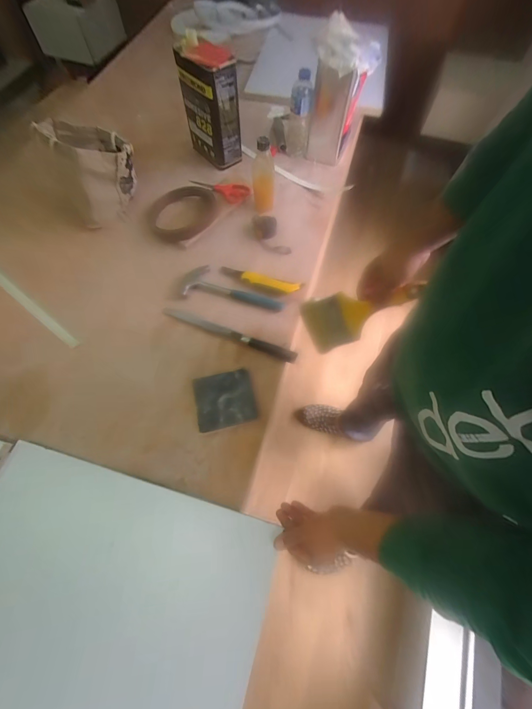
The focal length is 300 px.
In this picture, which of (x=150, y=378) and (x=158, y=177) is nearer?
(x=150, y=378)

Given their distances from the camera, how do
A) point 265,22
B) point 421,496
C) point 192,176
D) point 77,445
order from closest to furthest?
1. point 421,496
2. point 77,445
3. point 192,176
4. point 265,22

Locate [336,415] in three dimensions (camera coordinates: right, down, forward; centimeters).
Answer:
(25.8, 22.6, 111.9)

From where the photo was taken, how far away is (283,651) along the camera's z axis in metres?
0.992

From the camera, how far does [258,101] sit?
106.2 cm

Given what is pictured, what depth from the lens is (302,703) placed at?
0.937 meters

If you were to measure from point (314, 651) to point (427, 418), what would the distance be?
1.122m

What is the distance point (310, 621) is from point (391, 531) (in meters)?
0.934

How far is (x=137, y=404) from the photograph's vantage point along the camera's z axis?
0.621 m

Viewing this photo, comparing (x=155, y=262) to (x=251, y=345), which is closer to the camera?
(x=251, y=345)

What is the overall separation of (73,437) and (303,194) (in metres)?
0.811

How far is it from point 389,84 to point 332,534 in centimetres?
162.1

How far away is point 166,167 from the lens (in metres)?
0.889

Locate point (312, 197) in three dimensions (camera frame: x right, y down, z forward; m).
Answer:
(0.129, -0.439, 0.847)

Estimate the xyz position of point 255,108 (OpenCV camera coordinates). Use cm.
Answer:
(-3.6, -83.9, 103.6)

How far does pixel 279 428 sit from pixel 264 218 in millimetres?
752

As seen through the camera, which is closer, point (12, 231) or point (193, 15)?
point (12, 231)

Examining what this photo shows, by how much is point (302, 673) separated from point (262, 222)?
1.384 m

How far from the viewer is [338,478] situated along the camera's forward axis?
111.2cm

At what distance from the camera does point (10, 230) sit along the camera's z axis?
825 mm

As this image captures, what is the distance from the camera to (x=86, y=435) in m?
0.586

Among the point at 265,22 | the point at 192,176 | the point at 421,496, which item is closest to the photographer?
the point at 421,496

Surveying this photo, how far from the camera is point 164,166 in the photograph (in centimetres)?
89.2
